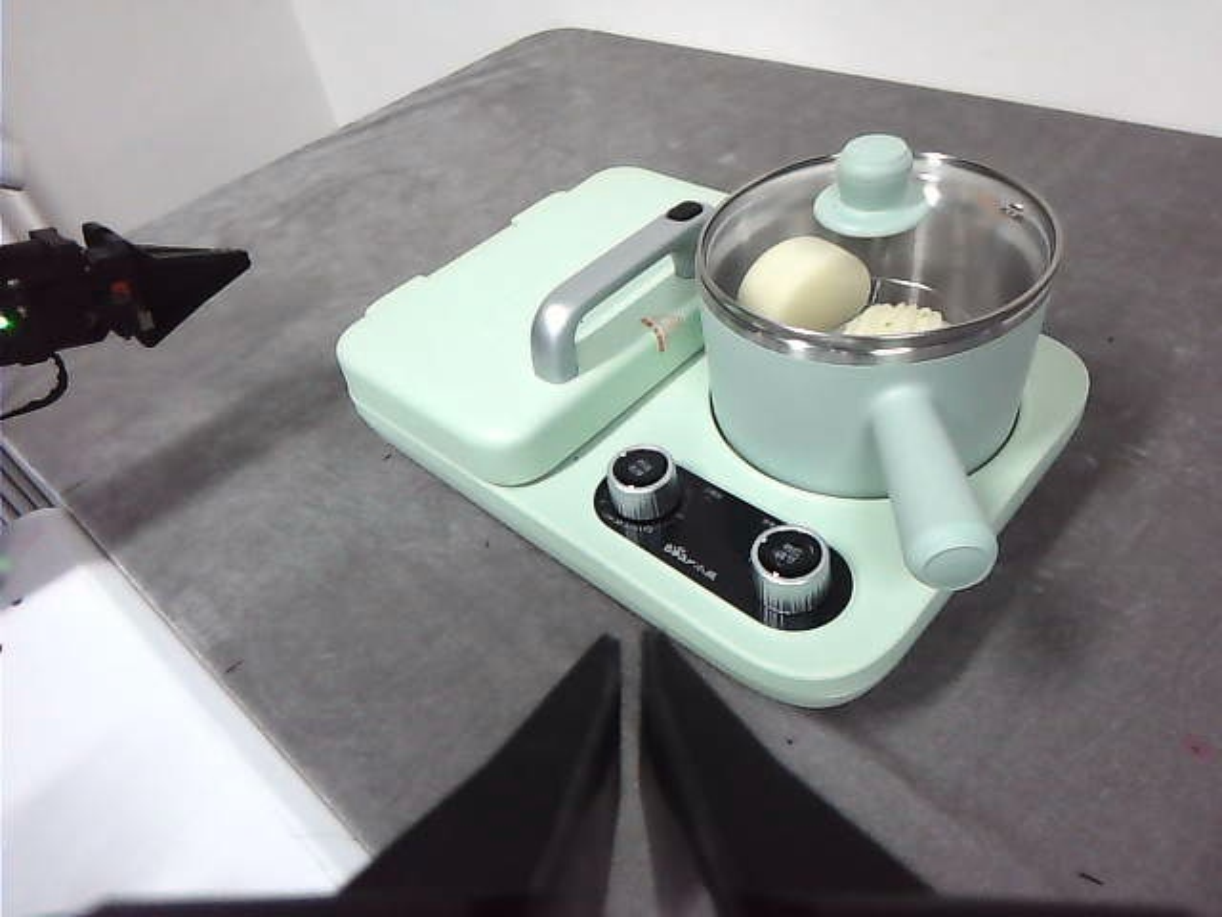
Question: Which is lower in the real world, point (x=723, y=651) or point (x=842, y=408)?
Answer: point (x=723, y=651)

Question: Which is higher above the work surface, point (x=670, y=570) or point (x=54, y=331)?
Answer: point (x=54, y=331)

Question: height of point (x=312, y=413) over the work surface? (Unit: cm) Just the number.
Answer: 0.0

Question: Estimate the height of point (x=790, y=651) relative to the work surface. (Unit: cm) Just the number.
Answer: 5.5

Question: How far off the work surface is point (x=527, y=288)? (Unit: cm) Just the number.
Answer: 8.8

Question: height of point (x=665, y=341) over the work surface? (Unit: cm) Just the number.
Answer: 7.9

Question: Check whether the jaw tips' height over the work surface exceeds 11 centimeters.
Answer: yes

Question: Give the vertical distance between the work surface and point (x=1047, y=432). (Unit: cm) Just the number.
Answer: 5.3

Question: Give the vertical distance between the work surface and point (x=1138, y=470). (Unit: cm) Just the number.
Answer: 0.0

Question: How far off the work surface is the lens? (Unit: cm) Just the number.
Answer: 36.0

